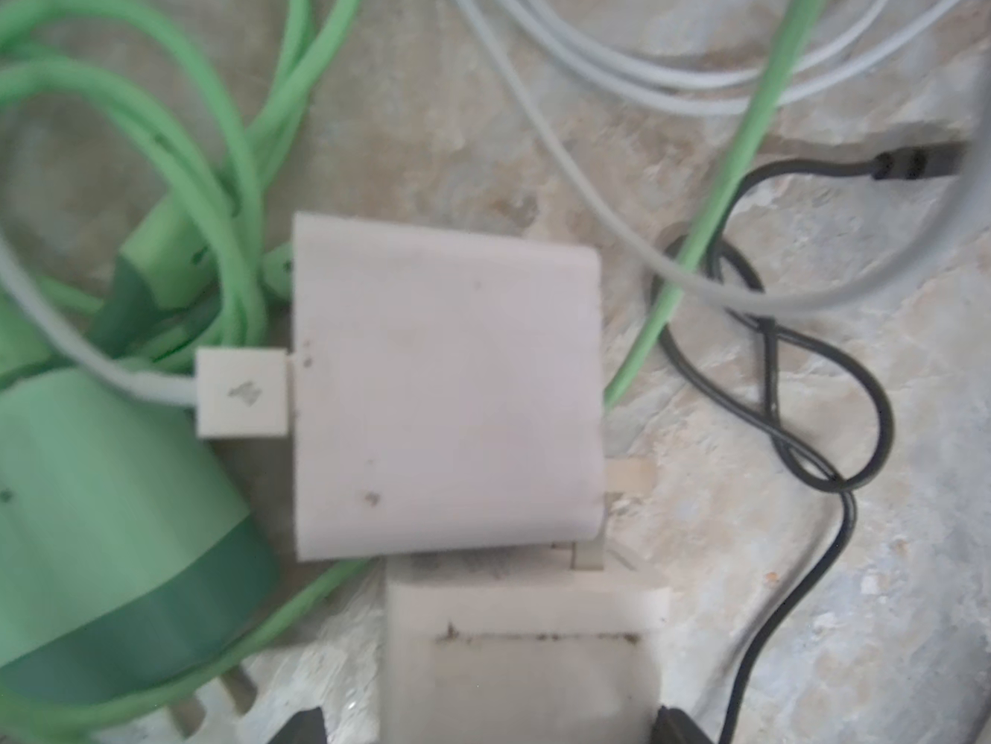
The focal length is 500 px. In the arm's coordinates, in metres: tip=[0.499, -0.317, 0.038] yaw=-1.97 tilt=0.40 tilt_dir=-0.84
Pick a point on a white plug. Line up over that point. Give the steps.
White plug: pixel (519, 707)
Where the gripper would land: (486, 723)
Error right in the image ≈ 0.002 m
Error up in the image ≈ 0.014 m
Image right, in the arm's axes = (cos(yaw), sin(yaw)) = (cos(-1.97), sin(-1.97)) = (-0.389, -0.921)
Image up, in the arm's axes = (-sin(yaw), cos(yaw)) = (0.921, -0.389)
Move = error right × image right + error up × image up = 0.002 × (-0.389, -0.921) + 0.014 × (0.921, -0.389) = (0.012, -0.007) m
Target = tip + move = (0.499, -0.317) + (0.012, -0.007) = (0.511, -0.324) m
Distance to move = √(0.012² + (-0.007)²) = 0.014 m
Lined up already (within 0.02 m)? 0.014 < 0.02, so yes
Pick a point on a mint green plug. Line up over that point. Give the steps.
Mint green plug: pixel (62, 515)
Where the gripper would land: (486, 723)
Error right in the image ≈ -0.063 m
Error up in the image ≈ 0.044 m
Image right, in the arm's axes = (cos(yaw), sin(yaw)) = (cos(-1.97), sin(-1.97)) = (-0.389, -0.921)
Image up, in the arm's axes = (-sin(yaw), cos(yaw)) = (0.921, -0.389)
Move = error right × image right + error up × image up = -0.063 × (-0.389, -0.921) + 0.044 × (0.921, -0.389) = (0.065, 0.041) m
Target = tip + move = (0.499, -0.317) + (0.065, 0.041) = (0.564, -0.276) m
Distance to move = √(0.065² + 0.041²) = 0.077 m
Lined up already (within 0.02 m)? 0.077 ≥ 0.02, so no
